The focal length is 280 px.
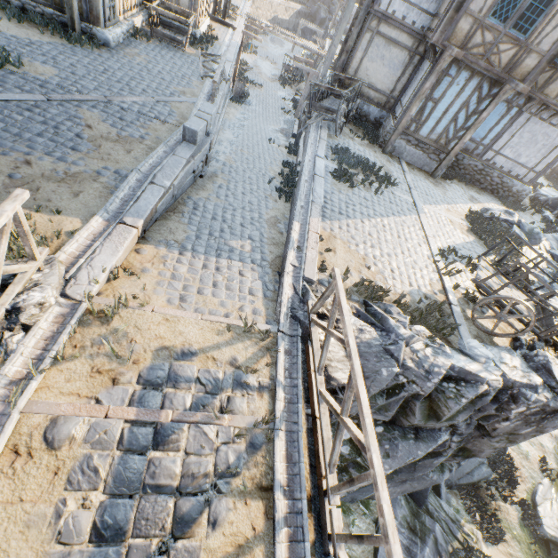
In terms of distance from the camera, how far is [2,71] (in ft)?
23.3

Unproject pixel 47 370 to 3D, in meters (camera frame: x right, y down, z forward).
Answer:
(-2.80, 1.11, 3.42)

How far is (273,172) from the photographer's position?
11395mm

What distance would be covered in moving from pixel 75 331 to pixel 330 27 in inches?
1836

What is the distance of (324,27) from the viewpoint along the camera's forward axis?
4381cm

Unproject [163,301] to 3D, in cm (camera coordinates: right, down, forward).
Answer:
(-190, 37, 464)

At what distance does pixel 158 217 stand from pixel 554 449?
24.3 m

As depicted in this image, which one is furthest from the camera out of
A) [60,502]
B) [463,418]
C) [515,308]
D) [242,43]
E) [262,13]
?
[262,13]

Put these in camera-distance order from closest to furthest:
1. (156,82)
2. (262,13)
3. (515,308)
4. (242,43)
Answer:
1. (515,308)
2. (156,82)
3. (242,43)
4. (262,13)

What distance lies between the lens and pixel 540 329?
6.65 meters

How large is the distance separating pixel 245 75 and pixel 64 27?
1748 cm

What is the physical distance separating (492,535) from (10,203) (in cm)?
1770

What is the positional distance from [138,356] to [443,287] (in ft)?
24.7

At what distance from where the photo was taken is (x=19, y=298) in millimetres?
3568

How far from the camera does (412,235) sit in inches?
357

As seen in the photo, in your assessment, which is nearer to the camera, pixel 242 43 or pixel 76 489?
pixel 76 489

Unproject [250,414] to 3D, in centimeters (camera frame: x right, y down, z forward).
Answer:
(-40, 187, 390)

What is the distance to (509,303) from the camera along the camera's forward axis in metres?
6.46

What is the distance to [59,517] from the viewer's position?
271 cm

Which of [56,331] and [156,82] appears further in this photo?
[156,82]

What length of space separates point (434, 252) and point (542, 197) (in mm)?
14732

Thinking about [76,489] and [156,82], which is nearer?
[76,489]

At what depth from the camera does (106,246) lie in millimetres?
4755
